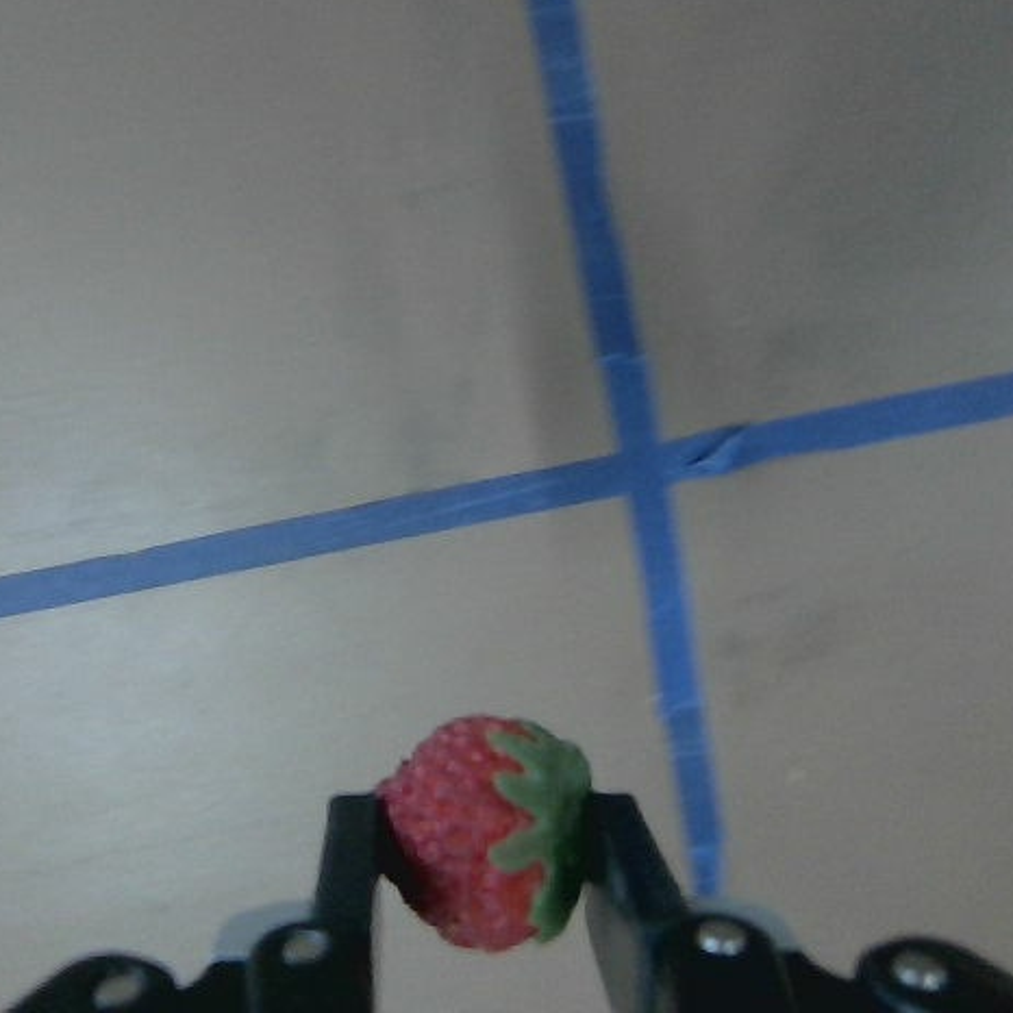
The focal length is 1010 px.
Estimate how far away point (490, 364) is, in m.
0.220
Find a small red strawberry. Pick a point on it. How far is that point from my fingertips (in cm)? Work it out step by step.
Where the fingertips would meet: pixel (481, 858), depth ≈ 16.0 cm
Small red strawberry: pixel (485, 801), depth ≈ 13.7 cm
Ahead = object depth - fingertip depth = 13.7 - 16.0 = -2.3 cm
Right of the fingertips ≈ -0.1 cm
Down from the fingertips ≈ -1.6 cm
Distance = sqrt(ahead^2 + right^2 + down^2) = sqrt((-2.3)^2 + (-0.1)^2 + (-1.6)^2) = 2.8 cm
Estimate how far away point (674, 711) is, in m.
0.244
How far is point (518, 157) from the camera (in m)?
0.207
